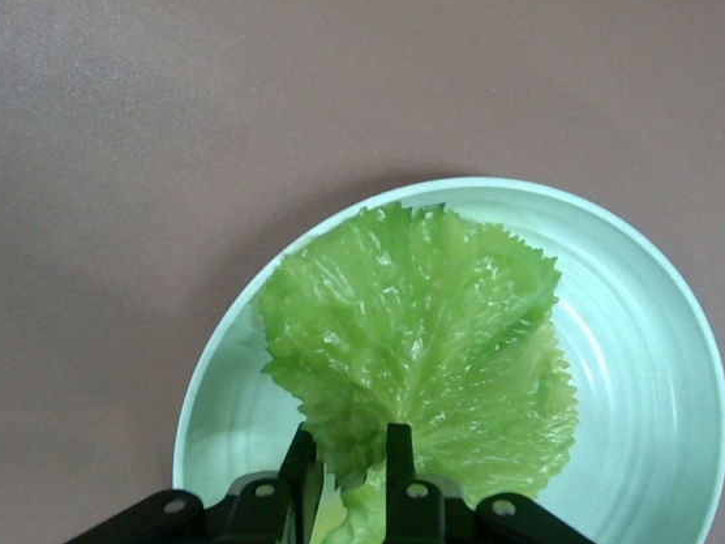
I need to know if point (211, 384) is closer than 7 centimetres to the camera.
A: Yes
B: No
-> B
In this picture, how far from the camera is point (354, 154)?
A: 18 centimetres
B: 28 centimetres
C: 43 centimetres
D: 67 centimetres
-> A
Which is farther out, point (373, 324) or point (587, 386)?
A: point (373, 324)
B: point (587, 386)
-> B
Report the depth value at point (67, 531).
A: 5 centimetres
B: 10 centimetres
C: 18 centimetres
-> C
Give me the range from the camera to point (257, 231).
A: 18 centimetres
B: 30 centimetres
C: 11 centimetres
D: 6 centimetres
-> A
